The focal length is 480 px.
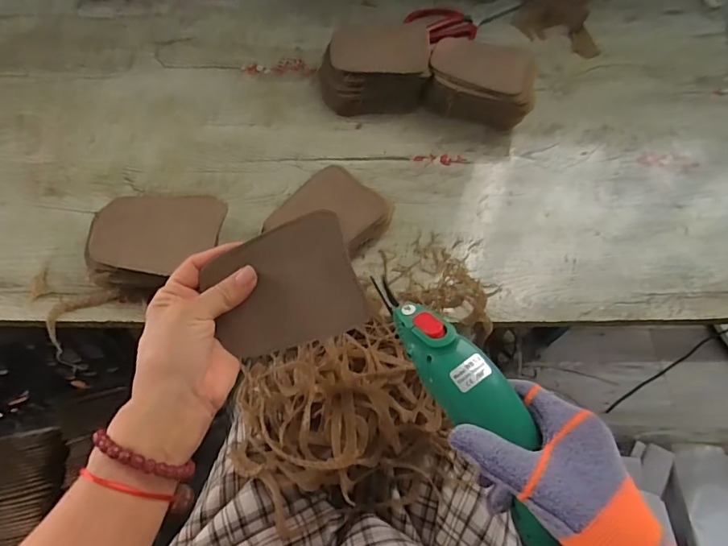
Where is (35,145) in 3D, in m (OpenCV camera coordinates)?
(-0.389, -0.151, 0.565)

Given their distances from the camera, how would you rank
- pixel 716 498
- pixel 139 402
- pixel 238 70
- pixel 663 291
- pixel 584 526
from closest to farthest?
pixel 584 526
pixel 139 402
pixel 663 291
pixel 238 70
pixel 716 498

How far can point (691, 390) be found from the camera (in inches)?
39.88

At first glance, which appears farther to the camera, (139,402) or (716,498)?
(716,498)

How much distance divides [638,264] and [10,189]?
708 millimetres

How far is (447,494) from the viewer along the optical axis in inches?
16.55

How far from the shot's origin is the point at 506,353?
3.378 ft

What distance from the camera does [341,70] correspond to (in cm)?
59.4

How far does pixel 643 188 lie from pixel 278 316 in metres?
0.49

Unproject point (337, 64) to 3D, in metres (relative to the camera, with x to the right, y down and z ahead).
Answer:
(-0.034, -0.260, 0.597)

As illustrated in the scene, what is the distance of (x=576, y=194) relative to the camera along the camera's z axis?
0.58 m

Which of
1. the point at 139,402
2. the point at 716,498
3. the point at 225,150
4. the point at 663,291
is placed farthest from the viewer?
the point at 716,498

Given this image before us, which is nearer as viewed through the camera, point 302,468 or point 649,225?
point 302,468

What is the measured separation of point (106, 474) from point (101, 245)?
24.4 centimetres

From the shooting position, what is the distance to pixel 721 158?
2.037ft

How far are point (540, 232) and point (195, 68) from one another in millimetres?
503

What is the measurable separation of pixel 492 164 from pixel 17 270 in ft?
1.78

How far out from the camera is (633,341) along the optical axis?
1057 millimetres

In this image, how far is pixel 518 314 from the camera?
0.50 m

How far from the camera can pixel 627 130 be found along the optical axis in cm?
63.5

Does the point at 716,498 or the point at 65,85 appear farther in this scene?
the point at 716,498

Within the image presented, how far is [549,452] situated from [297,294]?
0.634ft

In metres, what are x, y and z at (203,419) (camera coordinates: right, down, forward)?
(-0.107, 0.097, 0.318)
